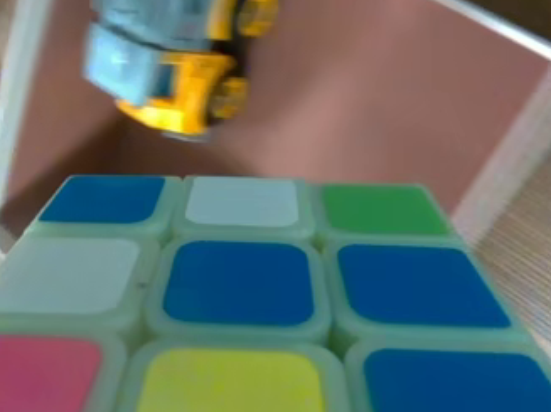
Q1. Say the depth of pixel (359, 160). Measure in inches. Round it.
A1. Maybe 10 inches.

Q2. Please give distance of pixel (359, 160) from pixel (251, 348). Measure in inches. Round it.
A2. Somewhere around 8 inches.

Q3. So which is further, pixel (251, 348) or pixel (536, 227)?
A3. Pixel (536, 227) is the farther one.

Q4. What is the depth value of pixel (494, 128), in inches? Round it.
A4. Its depth is about 9 inches.

